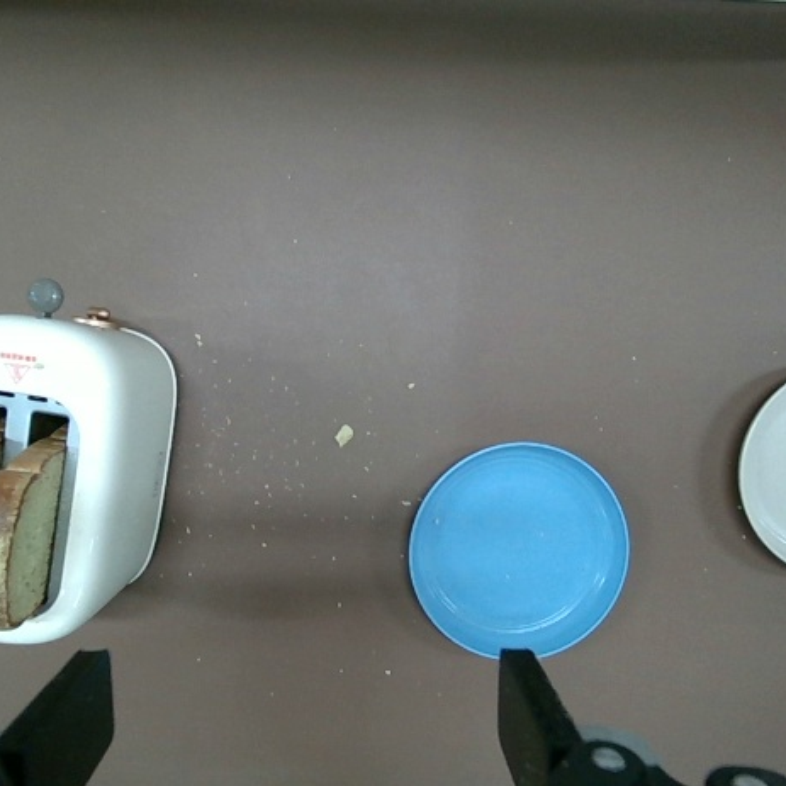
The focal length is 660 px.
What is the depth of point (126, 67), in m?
0.569
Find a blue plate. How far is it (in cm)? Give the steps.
Location: (518, 549)
Edges: (408, 550), (628, 550)
Size in pixels = 628 - 408 = 220 px
Actual size ≈ 19.8 cm
Distance from the camera = focal length * actual size / size in pixels = 660 * 19.8 / 220 = 59.4 cm
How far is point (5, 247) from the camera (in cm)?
57.7
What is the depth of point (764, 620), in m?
0.616
